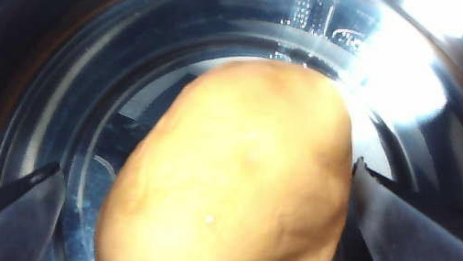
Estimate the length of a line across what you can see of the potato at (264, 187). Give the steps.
Real size ~ 6.3 cm
Edges: (113, 187), (350, 187)
Size in the image = 350 - 113 = 237 px
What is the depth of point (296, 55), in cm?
16.6
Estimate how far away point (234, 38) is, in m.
0.167
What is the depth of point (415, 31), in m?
0.129
